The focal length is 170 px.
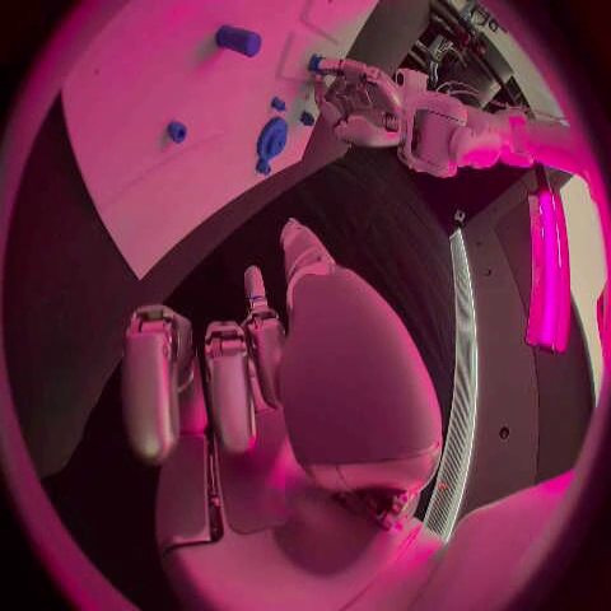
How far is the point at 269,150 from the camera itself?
22.4cm

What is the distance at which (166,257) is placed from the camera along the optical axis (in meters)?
0.203

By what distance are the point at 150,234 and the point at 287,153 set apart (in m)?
0.276

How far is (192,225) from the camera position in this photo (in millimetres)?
208

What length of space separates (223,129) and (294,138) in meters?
0.188

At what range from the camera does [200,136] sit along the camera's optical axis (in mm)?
121

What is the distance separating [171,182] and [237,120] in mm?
93

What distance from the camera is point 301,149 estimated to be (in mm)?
331

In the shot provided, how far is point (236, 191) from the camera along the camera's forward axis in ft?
0.817

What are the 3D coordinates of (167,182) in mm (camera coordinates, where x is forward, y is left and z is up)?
(123, 131, 97)

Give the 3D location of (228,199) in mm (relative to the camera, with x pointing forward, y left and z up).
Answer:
(245, 115, 138)

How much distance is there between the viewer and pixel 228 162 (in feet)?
0.611

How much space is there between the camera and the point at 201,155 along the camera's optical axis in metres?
0.141

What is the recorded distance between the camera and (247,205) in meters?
0.328

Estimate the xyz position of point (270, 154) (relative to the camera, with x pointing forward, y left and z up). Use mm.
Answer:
(231, 46, 191)
